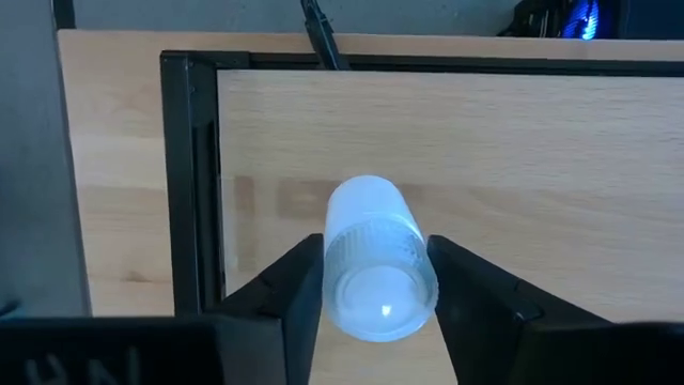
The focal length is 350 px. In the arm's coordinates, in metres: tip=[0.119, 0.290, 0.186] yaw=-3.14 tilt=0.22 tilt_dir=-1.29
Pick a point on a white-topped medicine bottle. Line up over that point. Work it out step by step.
White-topped medicine bottle: at (373, 260)
Going straight down, the gripper lands at: (377, 256)
Error right in the picture ≈ -0.001 m
Error up in the picture ≈ 0.004 m
Picture right, in the arm's axes = (cos(yaw), sin(yaw)) = (cos(-3.14), sin(-3.14)) = (-1.000, -0.002)
Picture up, in the arm's axes = (-sin(yaw), cos(yaw)) = (0.002, -1.000)
Move = error right × picture right + error up × picture up = -0.001 × (-1.000, -0.002) + 0.004 × (0.002, -1.000) = (0.001, -0.004) m
New position = tip + move = (0.119, 0.290) + (0.001, -0.004) = (0.120, 0.286) m
Length of the move = √(0.001² + (-0.004)²) = 0.004 m
Lined up to begin with (within 0.02 m)? 0.004 < 0.02, so yes
